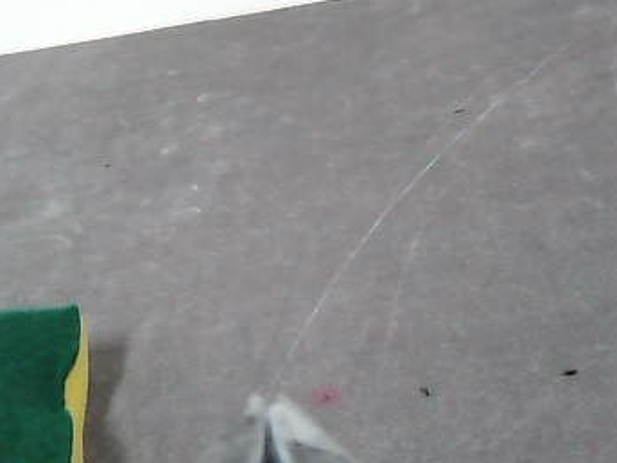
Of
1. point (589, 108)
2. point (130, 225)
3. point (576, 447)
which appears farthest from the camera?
point (589, 108)

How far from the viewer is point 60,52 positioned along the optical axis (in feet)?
2.460

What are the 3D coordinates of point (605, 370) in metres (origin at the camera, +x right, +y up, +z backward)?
(0.108, -0.051, -0.299)

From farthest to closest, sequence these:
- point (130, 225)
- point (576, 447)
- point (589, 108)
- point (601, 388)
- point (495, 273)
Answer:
point (589, 108), point (130, 225), point (495, 273), point (601, 388), point (576, 447)

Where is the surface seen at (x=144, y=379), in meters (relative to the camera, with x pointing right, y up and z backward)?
(-0.068, -0.062, -0.332)

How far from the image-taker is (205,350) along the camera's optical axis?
0.341m

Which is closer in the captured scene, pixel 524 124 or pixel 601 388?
pixel 601 388

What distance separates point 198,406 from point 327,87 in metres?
0.318

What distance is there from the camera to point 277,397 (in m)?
0.311

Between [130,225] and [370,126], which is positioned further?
[370,126]

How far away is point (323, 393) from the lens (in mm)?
310

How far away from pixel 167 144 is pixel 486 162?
209mm

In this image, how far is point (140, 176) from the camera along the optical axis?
49.7 centimetres

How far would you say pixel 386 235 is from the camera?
39.7cm

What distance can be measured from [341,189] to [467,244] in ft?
0.296

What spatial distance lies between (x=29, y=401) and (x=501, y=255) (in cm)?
21.1

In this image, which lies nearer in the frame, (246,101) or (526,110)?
(526,110)

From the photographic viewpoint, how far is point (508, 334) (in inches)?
12.71

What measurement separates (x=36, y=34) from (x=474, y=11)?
1.323 ft

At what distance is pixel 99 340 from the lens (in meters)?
0.358

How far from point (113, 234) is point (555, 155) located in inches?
9.49

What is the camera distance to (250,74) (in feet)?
2.040

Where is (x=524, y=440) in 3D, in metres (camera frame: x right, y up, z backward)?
(0.073, -0.071, -0.276)
